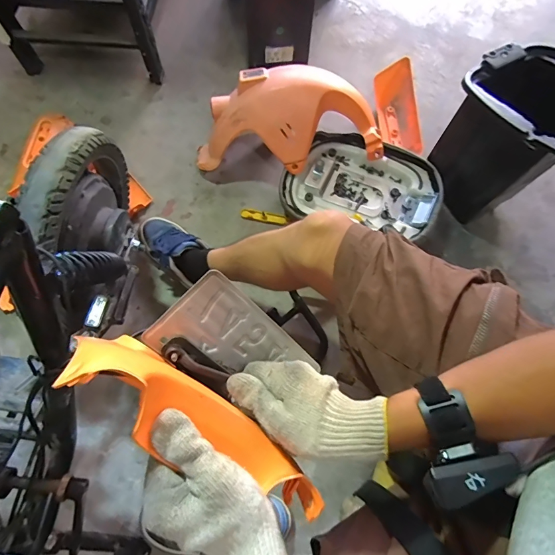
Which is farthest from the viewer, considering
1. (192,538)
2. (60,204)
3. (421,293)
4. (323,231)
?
(60,204)

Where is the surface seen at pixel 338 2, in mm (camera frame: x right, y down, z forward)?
(193, -862, 1161)

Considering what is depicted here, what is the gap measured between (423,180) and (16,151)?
1.022 metres

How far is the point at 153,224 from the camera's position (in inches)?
32.86

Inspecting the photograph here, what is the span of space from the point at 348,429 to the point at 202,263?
0.529 meters

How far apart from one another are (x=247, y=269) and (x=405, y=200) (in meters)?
0.428

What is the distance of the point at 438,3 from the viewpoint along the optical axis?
1179 mm

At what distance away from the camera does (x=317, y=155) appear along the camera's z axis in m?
0.896

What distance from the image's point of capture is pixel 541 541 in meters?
0.256

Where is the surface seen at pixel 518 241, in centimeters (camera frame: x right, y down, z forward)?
(58.3, -8.6, 89.5)

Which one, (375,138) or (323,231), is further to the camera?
(375,138)

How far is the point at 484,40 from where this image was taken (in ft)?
3.848

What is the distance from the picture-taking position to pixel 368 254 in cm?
43.8

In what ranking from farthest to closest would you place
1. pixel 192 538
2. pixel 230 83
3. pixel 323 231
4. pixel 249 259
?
pixel 230 83, pixel 249 259, pixel 323 231, pixel 192 538

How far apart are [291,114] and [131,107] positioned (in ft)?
1.677

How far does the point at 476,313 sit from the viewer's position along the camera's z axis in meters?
0.388

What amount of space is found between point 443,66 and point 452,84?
0.087m

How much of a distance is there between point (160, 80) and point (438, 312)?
100.8 centimetres

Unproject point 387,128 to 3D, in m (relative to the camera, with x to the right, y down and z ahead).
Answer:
(0.289, -0.393, 0.973)

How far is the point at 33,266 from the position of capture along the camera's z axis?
1.092 ft

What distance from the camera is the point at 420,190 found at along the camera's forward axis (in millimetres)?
821

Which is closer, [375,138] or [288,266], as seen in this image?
[288,266]

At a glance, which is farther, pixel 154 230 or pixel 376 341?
pixel 154 230
